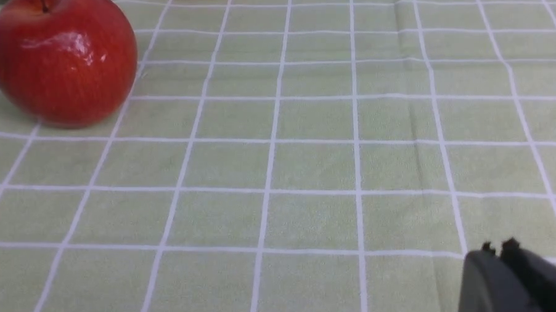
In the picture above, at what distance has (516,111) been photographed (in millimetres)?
325

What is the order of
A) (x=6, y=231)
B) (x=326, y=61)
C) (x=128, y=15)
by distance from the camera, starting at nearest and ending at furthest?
(x=6, y=231) → (x=326, y=61) → (x=128, y=15)

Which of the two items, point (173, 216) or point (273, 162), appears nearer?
point (173, 216)

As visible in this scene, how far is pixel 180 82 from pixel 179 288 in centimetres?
15.8

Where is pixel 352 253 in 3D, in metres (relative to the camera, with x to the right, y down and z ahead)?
(0.035, 0.046, 0.261)

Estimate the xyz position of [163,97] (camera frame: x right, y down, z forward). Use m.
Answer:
(-0.073, -0.037, 0.357)

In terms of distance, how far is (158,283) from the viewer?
25.6cm

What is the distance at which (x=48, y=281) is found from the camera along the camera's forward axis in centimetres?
26.0

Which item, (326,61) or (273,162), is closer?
(273,162)

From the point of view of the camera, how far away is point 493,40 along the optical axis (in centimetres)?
37.8

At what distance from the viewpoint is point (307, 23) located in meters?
0.410

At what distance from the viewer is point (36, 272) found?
26.4cm

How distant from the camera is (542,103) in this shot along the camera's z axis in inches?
12.93

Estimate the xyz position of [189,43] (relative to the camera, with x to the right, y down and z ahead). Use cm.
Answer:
(-6.3, -8.1, 40.0)

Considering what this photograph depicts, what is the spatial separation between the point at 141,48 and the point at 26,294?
7.87 inches

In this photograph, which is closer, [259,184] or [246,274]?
[246,274]

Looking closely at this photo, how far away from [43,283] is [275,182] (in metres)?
0.122

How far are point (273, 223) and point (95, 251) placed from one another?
8.7cm

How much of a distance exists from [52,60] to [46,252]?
9.8 centimetres

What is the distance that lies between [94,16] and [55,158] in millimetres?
83

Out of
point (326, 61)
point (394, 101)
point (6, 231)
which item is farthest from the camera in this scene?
point (326, 61)

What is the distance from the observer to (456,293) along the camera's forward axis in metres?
0.243

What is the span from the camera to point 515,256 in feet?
0.341
